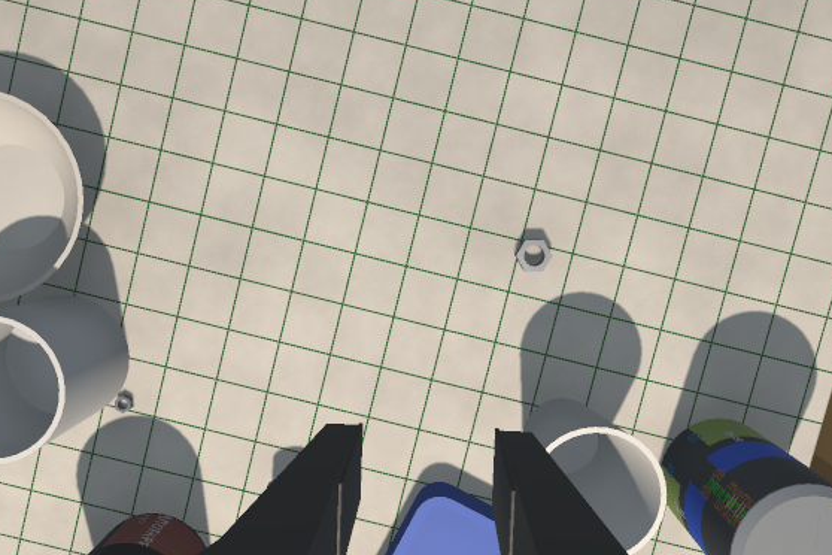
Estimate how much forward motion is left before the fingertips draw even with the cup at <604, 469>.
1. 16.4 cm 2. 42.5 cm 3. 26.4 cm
3

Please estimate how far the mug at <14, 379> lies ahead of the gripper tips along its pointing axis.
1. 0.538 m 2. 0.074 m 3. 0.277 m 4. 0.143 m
3

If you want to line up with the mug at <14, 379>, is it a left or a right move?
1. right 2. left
2

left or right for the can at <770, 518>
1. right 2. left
1

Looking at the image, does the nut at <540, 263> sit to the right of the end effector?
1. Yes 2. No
1

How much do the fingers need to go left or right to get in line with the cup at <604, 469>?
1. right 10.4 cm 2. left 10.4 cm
1

